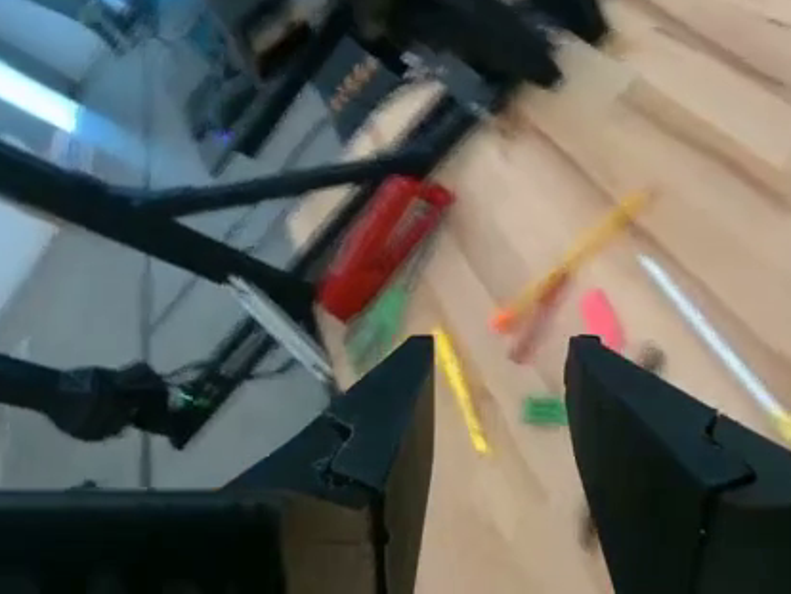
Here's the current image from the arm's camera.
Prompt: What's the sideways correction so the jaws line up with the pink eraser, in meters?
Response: right: 0.106

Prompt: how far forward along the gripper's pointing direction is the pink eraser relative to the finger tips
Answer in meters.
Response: 0.337

